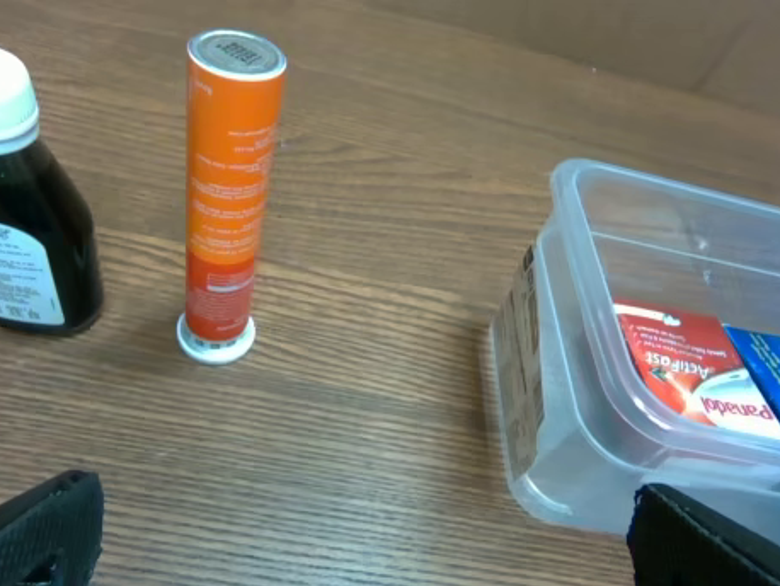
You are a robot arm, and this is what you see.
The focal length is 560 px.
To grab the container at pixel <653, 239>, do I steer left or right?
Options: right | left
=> right
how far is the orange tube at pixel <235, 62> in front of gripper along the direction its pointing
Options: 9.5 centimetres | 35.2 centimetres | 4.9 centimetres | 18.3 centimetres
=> 9.5 centimetres
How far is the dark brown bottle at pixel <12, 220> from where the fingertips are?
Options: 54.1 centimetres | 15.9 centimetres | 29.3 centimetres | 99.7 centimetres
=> 15.9 centimetres
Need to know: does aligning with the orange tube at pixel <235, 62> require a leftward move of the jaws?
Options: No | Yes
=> Yes
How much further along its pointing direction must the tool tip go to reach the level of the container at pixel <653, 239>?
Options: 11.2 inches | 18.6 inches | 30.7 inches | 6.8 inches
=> 6.8 inches
